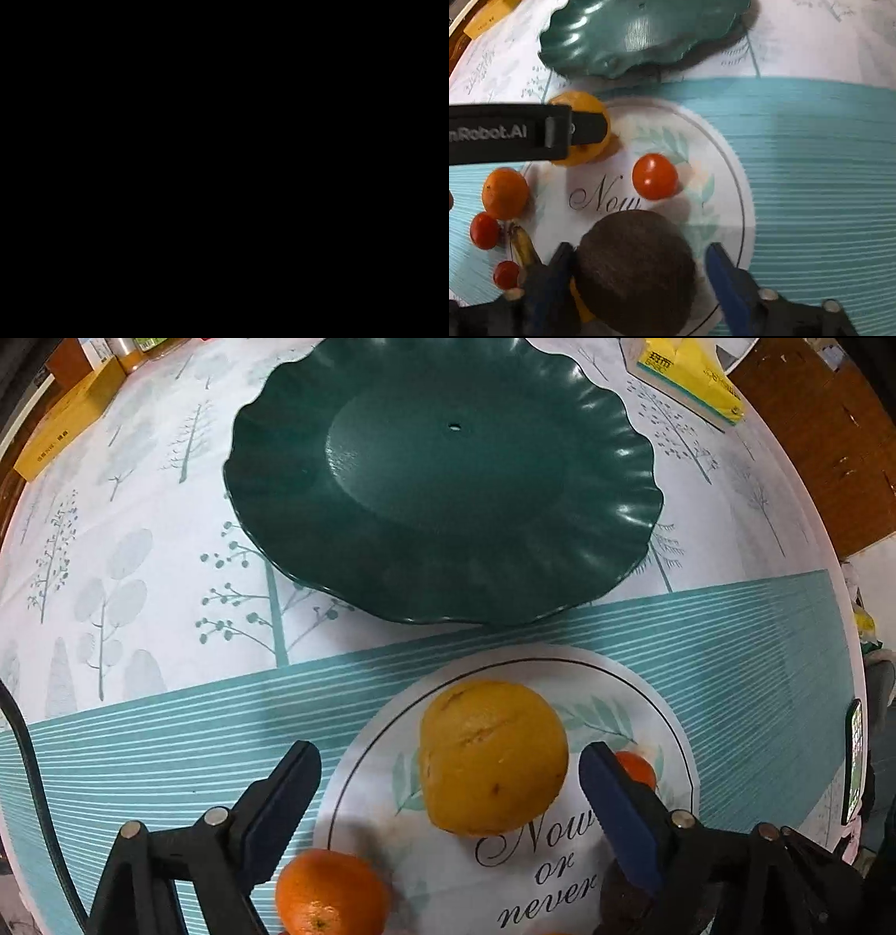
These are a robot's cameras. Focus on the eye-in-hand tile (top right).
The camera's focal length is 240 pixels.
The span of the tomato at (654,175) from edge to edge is 2.7cm.
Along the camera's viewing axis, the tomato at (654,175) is 13.8cm out.
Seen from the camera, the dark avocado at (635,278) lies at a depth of 9.3cm.
